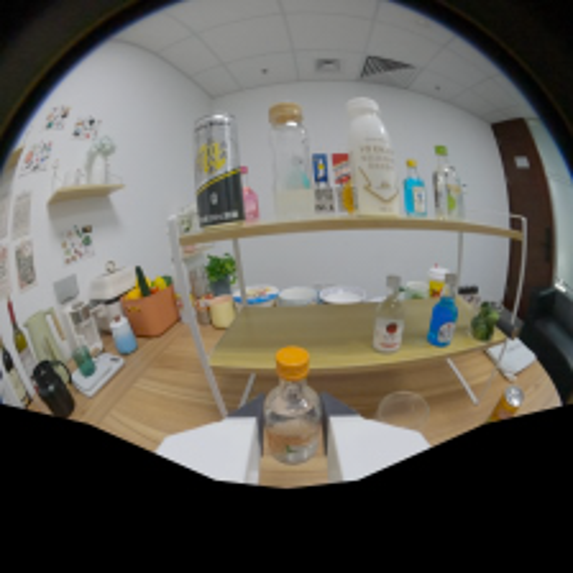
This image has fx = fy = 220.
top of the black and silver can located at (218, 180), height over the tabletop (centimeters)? About 46.0 centimeters.
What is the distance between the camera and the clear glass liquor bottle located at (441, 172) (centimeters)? About 18.5 centimeters.
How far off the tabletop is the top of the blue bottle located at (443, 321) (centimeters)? About 25.4 centimeters.
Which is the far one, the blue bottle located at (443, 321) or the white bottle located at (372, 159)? The blue bottle.
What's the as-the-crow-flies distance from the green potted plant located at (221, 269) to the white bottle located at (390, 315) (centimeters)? About 132.9 centimeters.
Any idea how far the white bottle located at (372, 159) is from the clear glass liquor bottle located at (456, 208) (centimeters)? About 11.4 centimeters.
